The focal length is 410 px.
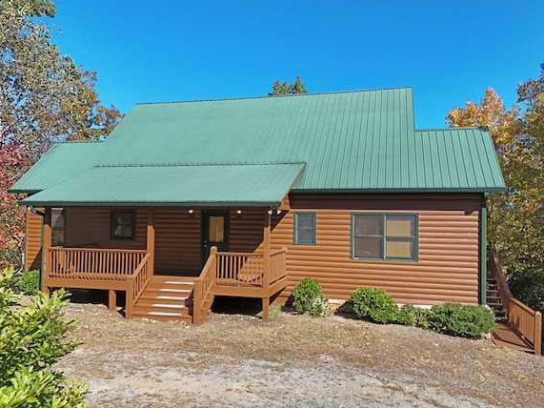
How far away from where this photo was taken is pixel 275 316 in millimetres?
11253

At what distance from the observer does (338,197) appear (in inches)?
478

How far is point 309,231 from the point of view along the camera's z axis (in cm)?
1239

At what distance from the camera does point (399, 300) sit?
11.6 meters

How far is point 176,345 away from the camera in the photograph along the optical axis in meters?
8.46

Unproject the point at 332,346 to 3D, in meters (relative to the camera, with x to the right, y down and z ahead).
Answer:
(1.31, 3.07, 8.80)

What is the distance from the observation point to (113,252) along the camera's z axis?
11.7 m

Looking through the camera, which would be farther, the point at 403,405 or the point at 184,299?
the point at 184,299

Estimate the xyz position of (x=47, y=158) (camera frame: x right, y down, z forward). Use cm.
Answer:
(-869, -175, 1574)

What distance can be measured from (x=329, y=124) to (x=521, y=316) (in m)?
8.28

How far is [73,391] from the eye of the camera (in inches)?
115

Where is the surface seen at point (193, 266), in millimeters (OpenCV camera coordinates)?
(-2589, 2067, 13504)

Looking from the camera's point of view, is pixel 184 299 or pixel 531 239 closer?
pixel 184 299

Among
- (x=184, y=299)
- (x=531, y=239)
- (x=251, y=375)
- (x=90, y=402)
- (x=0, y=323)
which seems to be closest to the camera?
(x=0, y=323)

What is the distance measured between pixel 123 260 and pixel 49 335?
905 centimetres

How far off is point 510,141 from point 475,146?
30.2 feet

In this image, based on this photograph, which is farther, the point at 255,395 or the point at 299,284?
the point at 299,284

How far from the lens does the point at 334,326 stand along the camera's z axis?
33.9ft

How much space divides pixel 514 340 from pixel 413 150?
5858mm

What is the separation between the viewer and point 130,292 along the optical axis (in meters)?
10.7

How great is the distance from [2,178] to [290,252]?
13.3m

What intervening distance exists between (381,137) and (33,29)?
18.6 m

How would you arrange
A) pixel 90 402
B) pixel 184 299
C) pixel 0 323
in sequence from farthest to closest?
pixel 184 299 → pixel 90 402 → pixel 0 323
